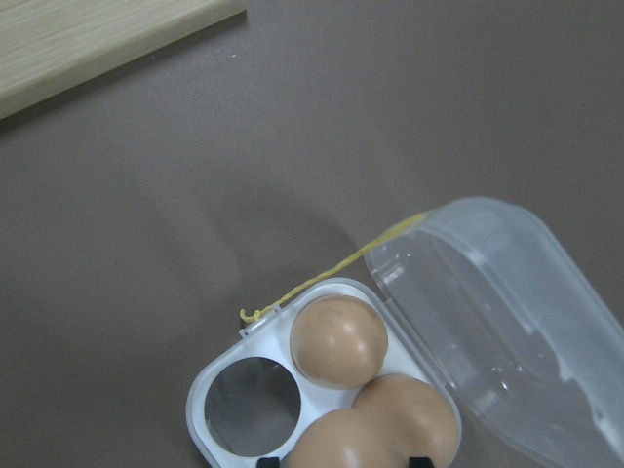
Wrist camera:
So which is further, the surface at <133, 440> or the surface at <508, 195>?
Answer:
The surface at <508, 195>
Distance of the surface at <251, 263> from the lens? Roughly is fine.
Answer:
241 mm
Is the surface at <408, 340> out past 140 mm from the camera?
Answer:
Yes
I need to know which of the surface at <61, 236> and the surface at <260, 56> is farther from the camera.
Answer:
The surface at <260, 56>
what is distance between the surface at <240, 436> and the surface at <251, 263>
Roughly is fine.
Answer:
85 mm
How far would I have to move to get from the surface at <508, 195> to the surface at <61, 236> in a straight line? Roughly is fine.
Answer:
253 mm
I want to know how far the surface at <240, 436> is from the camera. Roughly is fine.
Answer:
220 mm
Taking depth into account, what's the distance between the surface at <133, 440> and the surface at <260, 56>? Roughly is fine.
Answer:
214 mm
